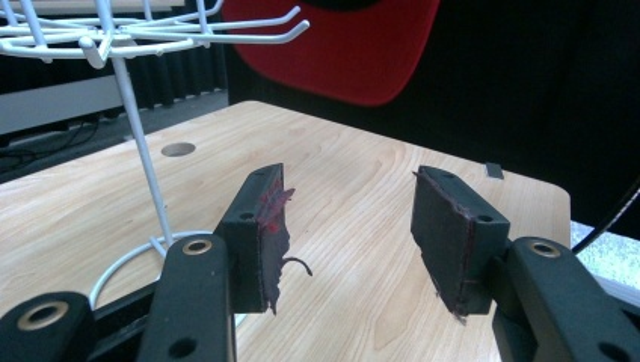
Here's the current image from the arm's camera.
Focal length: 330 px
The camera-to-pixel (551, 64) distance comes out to 100.4 cm.
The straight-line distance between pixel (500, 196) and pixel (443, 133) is 92.6 cm.
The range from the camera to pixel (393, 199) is 41.4 cm.
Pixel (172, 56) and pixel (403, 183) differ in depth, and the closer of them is pixel (403, 183).
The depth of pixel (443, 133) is 129.7 cm.
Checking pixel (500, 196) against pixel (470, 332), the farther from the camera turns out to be pixel (500, 196).
